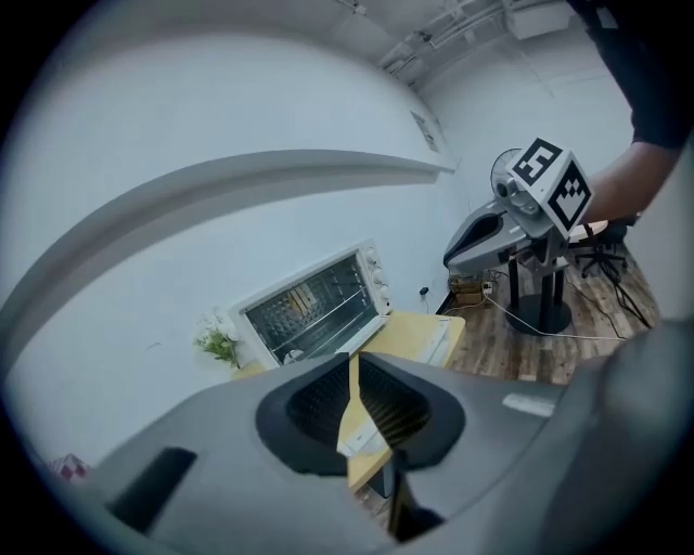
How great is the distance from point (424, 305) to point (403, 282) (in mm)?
369

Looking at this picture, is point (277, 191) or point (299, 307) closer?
point (299, 307)

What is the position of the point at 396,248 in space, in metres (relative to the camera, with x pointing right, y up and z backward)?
(0.327, 0.193, -1.163)

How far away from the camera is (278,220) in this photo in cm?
69.3

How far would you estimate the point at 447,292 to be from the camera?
5.437 ft

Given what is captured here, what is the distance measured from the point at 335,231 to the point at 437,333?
69.6 centimetres

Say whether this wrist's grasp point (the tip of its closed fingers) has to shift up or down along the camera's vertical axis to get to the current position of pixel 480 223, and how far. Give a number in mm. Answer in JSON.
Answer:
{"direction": "up", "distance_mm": 126}

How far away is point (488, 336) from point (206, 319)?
1.71 meters

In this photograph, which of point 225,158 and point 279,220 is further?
point 279,220

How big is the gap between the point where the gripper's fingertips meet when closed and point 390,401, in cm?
4.1

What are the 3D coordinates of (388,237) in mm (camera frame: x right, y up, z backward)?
(263, 263, -1122)

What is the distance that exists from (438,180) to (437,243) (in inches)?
36.89

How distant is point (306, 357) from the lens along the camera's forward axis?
0.42 metres

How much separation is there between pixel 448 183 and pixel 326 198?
197.7cm

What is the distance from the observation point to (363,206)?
1005 millimetres

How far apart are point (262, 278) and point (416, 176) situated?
5.528 ft

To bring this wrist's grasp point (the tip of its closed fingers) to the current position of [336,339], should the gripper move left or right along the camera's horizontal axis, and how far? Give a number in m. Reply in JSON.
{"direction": "left", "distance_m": 0.053}

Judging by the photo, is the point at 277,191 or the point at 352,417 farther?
the point at 277,191

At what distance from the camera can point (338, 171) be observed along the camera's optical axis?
911 mm

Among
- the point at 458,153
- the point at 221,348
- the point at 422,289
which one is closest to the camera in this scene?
the point at 221,348

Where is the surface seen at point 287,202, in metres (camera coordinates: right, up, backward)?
(-0.306, 0.353, -0.723)

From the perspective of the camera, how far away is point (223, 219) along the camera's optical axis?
1.827 ft

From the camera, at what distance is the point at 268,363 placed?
0.30 metres

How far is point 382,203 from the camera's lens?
111.0cm

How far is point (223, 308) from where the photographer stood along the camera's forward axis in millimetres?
542

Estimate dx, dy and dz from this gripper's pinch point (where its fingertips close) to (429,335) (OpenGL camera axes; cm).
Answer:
(19.4, -10.2, -27.4)

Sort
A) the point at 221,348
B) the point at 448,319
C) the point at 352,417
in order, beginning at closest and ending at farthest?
the point at 352,417, the point at 448,319, the point at 221,348
